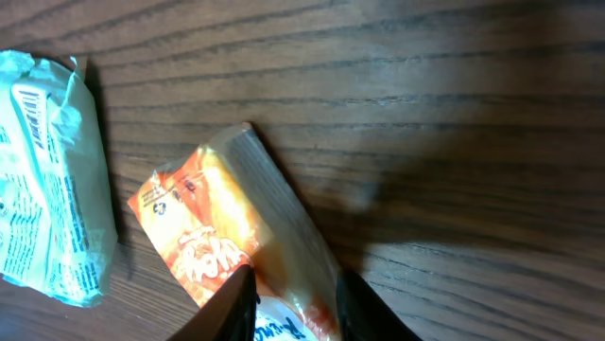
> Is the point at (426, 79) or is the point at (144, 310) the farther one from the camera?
The point at (144, 310).
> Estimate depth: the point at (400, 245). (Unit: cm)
Approximately 10.0 cm.
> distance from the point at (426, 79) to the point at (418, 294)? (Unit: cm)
Approximately 7.1 cm.
